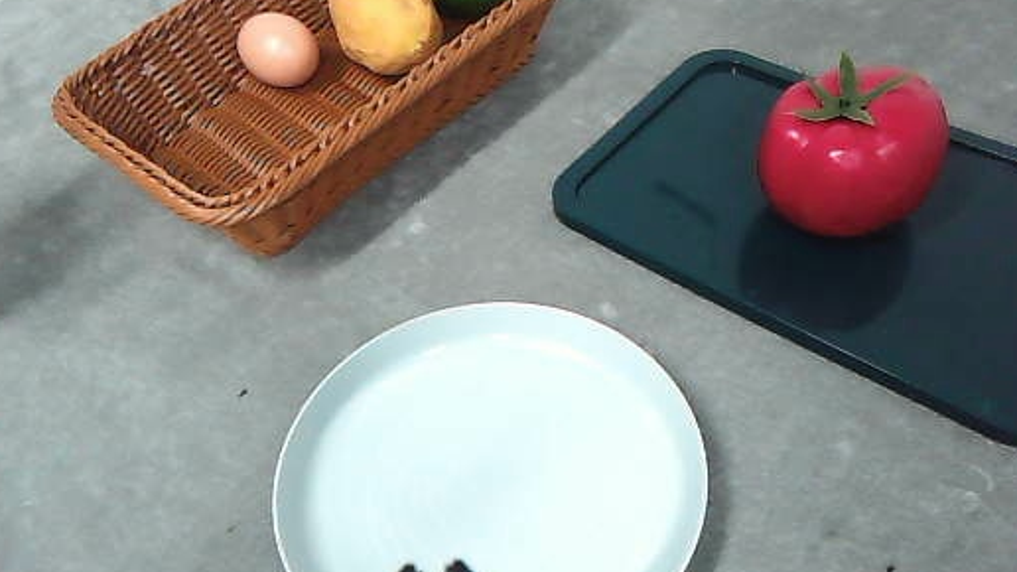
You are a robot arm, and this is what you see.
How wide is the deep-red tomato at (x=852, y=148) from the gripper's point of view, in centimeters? Approximately 7.7 centimeters.
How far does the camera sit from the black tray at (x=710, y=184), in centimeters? The depth is 47.5 centimeters.
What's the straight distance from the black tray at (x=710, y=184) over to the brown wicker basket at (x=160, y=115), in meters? Best guess: 0.343 meters.
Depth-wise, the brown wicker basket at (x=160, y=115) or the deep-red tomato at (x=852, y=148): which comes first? The nearer one is the deep-red tomato.
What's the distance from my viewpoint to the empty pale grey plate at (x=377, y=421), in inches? Its depth is about 16.6 inches.
